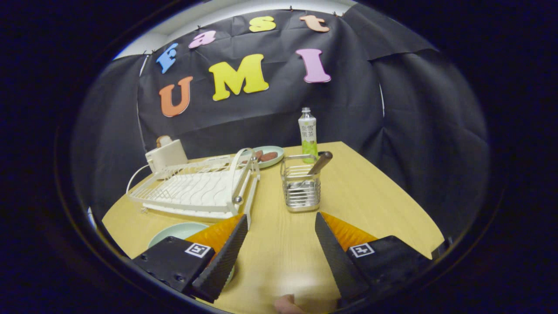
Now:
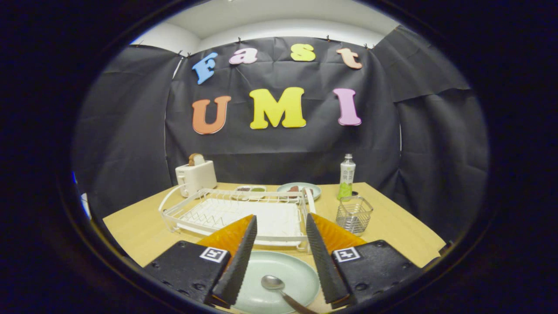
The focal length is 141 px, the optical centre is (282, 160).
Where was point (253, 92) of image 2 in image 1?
[212, 67]
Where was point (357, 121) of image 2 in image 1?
[326, 78]
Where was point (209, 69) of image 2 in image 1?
[171, 58]
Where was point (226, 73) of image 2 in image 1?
[186, 58]
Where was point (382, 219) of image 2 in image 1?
[353, 187]
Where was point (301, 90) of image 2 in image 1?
[260, 56]
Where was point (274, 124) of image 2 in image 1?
[236, 91]
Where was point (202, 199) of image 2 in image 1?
[172, 177]
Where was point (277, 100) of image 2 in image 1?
[236, 69]
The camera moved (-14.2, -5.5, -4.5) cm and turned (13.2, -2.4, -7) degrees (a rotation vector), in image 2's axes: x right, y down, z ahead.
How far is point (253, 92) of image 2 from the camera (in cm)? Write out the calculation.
Match in image 1: (212, 67)
Lens distortion: too large to triangulate
Depth ≈ 79.2 cm
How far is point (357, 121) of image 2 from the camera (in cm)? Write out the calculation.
Match in image 1: (326, 78)
Lens distortion: too large to triangulate
Depth ≈ 76.5 cm
